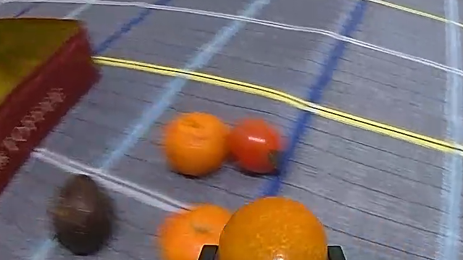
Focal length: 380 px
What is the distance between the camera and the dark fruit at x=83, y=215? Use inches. 6.6
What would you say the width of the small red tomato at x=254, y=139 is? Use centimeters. 2.9
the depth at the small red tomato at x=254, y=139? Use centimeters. 20.4
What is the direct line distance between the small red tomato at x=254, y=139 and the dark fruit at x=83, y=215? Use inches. 3.8
